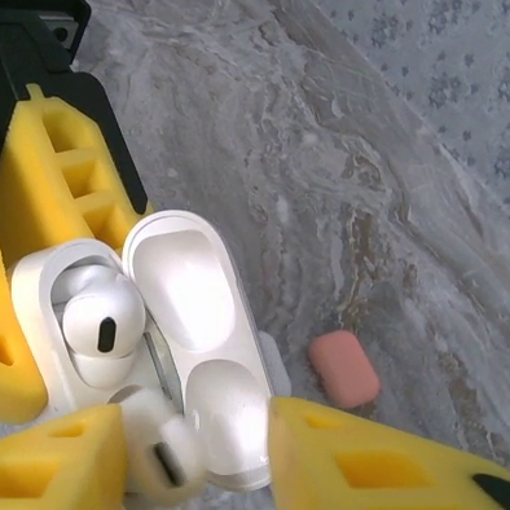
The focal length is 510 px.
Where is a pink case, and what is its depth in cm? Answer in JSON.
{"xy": [344, 368], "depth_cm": 39.6}
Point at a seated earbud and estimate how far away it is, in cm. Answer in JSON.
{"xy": [97, 325], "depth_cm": 8.7}
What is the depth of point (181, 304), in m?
0.099
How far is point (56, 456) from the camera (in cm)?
7.1
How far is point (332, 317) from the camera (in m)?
0.442
